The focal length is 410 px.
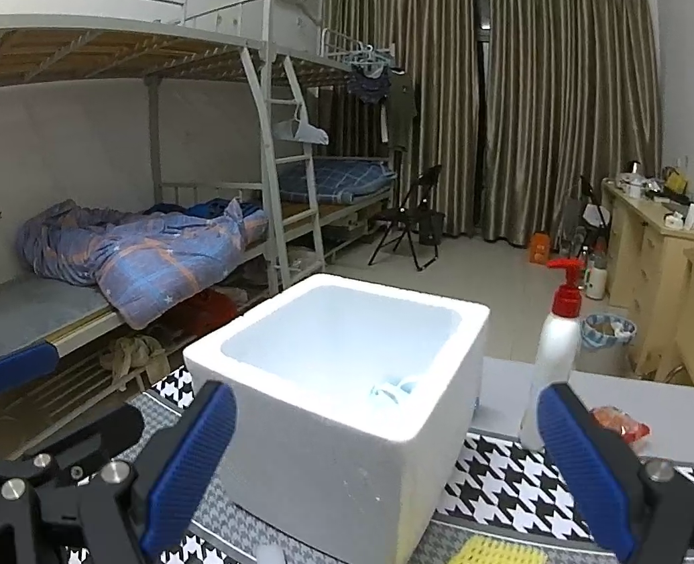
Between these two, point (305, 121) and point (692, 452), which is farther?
point (305, 121)

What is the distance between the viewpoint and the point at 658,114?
8.578 feet

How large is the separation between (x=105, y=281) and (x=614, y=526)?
1603mm

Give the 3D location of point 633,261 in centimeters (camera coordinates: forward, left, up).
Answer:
(210.9, -177.8, 12.2)

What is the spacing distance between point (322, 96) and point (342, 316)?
4.14 meters

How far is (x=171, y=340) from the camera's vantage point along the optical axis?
71.67 inches

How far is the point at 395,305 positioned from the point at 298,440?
0.16 metres

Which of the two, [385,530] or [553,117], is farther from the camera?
[553,117]

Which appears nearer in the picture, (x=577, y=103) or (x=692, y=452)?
(x=692, y=452)

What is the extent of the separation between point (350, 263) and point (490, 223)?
4.721ft

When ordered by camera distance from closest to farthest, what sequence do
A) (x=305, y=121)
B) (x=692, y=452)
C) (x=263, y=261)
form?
(x=692, y=452) < (x=305, y=121) < (x=263, y=261)

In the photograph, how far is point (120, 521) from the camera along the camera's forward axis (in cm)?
6.1

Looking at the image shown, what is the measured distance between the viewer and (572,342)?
1.076ft

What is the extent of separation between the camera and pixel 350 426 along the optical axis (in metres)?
0.20

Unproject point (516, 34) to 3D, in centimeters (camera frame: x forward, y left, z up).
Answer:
(298.1, -147.9, 223.5)

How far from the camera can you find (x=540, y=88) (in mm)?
3071

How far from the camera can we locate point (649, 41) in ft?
7.95

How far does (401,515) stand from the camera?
0.22m

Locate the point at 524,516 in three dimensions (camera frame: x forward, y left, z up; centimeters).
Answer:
(29.6, -15.1, -20.9)

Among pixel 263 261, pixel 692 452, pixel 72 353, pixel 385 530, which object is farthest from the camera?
pixel 263 261

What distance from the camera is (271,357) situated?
0.34 metres

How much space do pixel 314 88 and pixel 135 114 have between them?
2181 mm

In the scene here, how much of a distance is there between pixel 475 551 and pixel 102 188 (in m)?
2.58
